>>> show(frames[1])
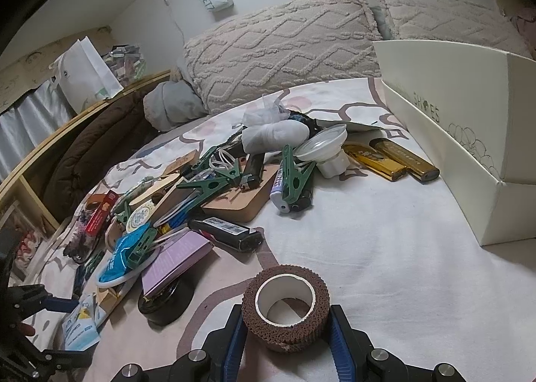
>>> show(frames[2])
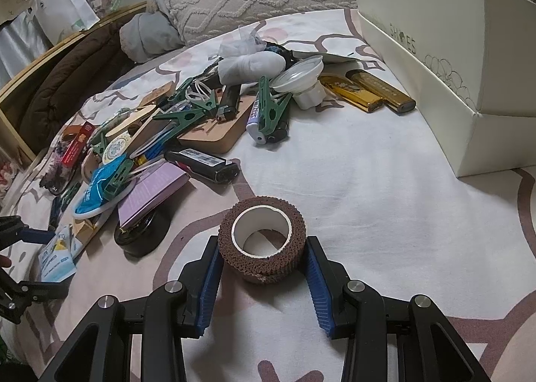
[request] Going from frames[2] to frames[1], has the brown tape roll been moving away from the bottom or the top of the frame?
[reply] the top
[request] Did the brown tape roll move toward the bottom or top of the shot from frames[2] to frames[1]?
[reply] bottom
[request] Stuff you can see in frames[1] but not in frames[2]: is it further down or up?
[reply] up
